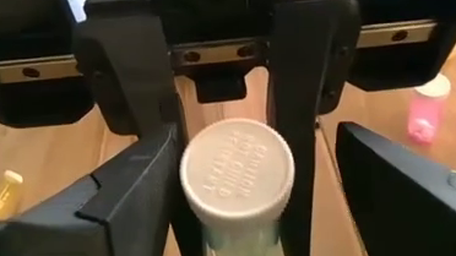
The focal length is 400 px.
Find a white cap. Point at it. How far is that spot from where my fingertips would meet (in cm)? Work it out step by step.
Where the fingertips would meet: at (265, 137), depth: about 10.9 cm
White cap: at (237, 170), depth: about 9.0 cm
Ahead = object depth - fingertip depth = 9.0 - 10.9 = -1.9 cm
Right of the fingertips: about -0.8 cm
Down from the fingertips: about 0.4 cm
Straight-line distance = sqrt(ahead^2 + right^2 + down^2) = sqrt((-1.9)^2 + (-0.8)^2 + 0.4^2) = 2.1 cm
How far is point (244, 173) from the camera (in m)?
0.089
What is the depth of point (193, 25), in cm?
14.9
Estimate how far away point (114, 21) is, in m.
0.133
